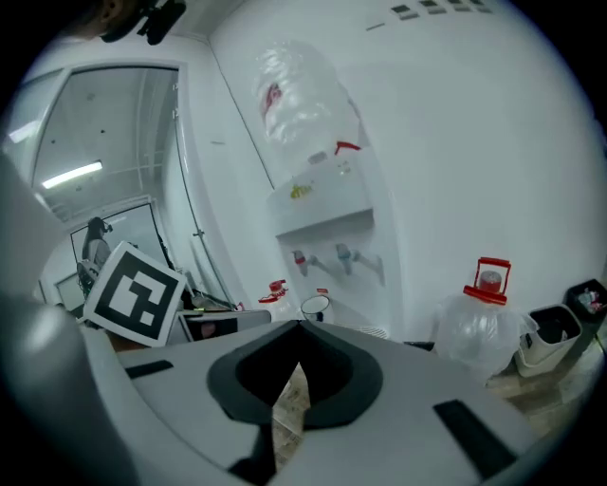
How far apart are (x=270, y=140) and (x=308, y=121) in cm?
12.6

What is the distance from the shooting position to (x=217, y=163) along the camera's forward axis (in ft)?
2.272

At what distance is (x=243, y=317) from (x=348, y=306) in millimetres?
286

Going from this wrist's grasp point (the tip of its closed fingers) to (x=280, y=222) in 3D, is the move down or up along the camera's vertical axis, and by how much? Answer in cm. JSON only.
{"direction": "up", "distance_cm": 10.6}

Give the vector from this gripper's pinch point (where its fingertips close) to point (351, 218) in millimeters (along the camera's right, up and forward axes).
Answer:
(97, 102, 153)

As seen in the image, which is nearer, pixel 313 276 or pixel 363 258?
pixel 363 258

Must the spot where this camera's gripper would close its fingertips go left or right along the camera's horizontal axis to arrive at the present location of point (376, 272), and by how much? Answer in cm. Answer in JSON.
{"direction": "right", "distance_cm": 15.7}

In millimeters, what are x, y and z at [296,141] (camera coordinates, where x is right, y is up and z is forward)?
(-17, 246, 300)

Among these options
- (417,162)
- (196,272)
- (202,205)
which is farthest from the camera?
(196,272)

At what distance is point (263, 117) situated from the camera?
0.321 meters

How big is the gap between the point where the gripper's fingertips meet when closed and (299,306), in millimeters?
344

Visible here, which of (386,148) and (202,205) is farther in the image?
(202,205)

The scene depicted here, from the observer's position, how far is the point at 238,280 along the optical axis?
0.730 metres

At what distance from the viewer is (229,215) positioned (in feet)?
2.383

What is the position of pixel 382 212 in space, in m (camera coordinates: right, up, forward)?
(0.131, 0.054, 0.217)

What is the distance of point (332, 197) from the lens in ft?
0.812

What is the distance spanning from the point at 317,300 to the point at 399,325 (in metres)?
0.213

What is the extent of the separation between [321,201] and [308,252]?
0.134 meters

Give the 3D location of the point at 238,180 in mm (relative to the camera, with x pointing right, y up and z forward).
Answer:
(-381, 376, 762)

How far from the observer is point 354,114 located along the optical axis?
290mm

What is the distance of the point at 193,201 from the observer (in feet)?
2.013

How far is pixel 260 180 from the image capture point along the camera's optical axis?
67.5 cm

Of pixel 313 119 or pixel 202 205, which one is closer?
pixel 313 119

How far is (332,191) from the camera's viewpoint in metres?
0.243

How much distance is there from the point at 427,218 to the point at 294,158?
445mm

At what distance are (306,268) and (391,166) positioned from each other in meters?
0.414

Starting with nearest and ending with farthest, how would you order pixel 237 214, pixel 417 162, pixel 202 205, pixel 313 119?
pixel 313 119 → pixel 417 162 → pixel 202 205 → pixel 237 214
